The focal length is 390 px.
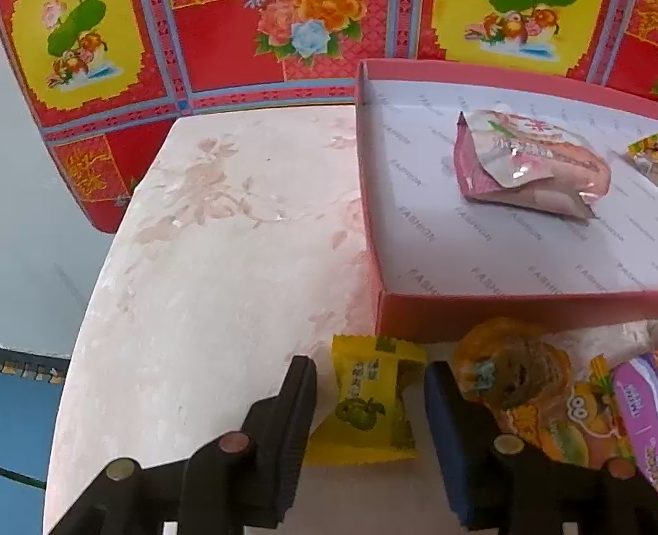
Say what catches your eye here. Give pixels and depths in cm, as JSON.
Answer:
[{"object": "round table", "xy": [233, 245], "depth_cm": 16.6}, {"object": "orange packet", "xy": [516, 371], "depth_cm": 10.7}, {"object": "shallow pink box", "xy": [572, 304], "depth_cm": 11.5}, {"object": "pink packet", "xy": [528, 169], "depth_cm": 14.3}, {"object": "yellow packet", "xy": [371, 402], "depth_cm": 10.9}]

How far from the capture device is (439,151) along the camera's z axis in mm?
199

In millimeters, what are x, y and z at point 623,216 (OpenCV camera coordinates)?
(165, -30, 168)

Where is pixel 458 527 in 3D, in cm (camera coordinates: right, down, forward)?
(3.8, 8.1, 9.4)

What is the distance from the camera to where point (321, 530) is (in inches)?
3.82

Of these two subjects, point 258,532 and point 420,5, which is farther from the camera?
point 420,5

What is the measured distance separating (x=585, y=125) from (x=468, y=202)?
0.149 metres

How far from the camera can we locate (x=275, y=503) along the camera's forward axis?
0.065 metres

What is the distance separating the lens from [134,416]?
0.388ft

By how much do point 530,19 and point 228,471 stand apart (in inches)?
10.71

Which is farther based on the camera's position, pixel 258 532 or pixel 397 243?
pixel 397 243

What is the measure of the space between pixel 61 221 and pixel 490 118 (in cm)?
40.4

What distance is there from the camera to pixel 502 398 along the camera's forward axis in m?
0.102

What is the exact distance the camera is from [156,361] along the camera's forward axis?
0.132m

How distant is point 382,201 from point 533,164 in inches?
2.80

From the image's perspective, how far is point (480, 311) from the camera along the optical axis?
0.115 m

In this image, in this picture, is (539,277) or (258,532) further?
(539,277)

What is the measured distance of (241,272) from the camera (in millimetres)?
157
